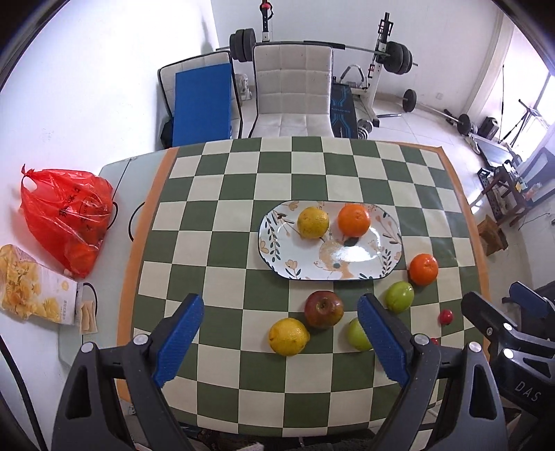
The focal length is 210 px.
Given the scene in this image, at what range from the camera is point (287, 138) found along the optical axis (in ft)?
1.699

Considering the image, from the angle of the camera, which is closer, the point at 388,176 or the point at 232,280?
the point at 232,280

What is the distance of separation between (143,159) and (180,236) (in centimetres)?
33.8

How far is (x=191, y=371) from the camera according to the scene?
0.990ft

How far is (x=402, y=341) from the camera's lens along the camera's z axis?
6.9 centimetres

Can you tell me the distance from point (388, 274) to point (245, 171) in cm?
38.1

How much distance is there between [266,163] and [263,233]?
19.4cm

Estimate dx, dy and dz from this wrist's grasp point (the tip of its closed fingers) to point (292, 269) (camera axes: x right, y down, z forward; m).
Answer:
(0.023, 0.023, 0.234)

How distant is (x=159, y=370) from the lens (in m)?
0.059

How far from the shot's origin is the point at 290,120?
3.265 feet

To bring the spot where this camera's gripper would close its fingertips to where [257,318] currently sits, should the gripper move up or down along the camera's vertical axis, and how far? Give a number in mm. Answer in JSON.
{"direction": "down", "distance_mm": 107}

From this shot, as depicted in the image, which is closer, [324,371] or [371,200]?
[324,371]

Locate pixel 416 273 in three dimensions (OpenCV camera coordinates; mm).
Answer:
(251, 70, 329)

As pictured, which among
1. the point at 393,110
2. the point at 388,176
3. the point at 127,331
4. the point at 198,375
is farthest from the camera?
the point at 393,110

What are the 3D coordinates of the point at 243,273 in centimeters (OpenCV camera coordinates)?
(-6.6, 6.8, 37.8)

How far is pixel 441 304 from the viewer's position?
0.328m

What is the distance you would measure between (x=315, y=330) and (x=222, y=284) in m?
0.184

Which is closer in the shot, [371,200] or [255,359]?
[255,359]

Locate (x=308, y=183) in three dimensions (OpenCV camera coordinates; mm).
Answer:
(64, -114, 454)

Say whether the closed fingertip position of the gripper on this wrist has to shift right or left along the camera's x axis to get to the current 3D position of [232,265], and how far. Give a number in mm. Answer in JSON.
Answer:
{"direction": "left", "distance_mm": 86}

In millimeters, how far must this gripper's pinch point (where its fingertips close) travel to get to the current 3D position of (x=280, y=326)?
188

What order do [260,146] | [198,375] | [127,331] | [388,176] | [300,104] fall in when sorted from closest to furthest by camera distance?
[198,375]
[127,331]
[388,176]
[260,146]
[300,104]

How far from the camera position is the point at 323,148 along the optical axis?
1.641ft

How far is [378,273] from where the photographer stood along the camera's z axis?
346mm

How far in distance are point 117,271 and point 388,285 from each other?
1.909 ft

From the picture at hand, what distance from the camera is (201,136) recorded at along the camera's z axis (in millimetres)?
864

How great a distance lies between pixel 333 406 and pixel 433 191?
539 mm
